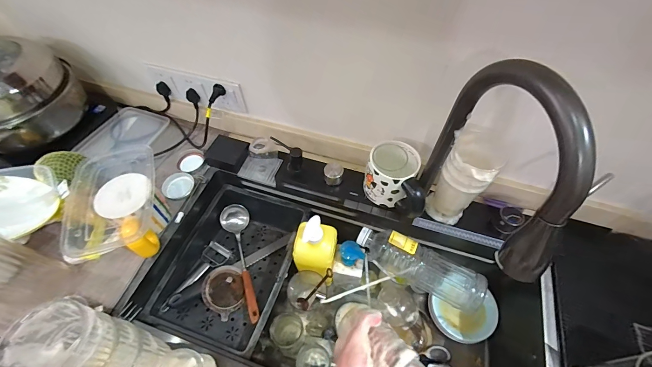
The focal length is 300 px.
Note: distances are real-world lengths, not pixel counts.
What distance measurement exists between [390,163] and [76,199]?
56.9 centimetres

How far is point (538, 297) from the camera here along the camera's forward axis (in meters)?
0.56

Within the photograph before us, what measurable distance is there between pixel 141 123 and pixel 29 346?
0.58 metres

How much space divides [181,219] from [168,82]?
1.085 feet

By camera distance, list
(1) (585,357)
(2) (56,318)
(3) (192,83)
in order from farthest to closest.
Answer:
(3) (192,83), (1) (585,357), (2) (56,318)

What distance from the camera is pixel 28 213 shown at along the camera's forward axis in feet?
1.67

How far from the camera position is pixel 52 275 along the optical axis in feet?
1.72

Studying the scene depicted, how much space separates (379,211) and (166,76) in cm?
56.7

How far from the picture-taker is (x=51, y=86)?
66.0 centimetres

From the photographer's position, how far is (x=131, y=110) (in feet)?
2.54

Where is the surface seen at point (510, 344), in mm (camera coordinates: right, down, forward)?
(373, 326, 596)

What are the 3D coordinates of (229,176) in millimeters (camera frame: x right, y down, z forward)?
(-231, -16, 713)

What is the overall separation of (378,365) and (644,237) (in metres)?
0.58

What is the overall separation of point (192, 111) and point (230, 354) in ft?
1.79

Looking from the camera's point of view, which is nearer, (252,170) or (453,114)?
(453,114)

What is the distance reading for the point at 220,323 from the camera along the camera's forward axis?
23.09 inches

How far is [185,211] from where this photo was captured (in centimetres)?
62.2

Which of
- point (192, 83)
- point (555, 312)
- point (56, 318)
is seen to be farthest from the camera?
point (192, 83)

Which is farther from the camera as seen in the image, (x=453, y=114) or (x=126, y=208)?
(x=126, y=208)

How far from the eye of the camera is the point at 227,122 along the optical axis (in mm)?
688

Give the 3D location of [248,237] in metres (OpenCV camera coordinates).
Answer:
(-0.191, 0.134, 0.735)

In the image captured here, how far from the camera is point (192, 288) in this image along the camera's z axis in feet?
1.98

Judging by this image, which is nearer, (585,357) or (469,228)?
(585,357)
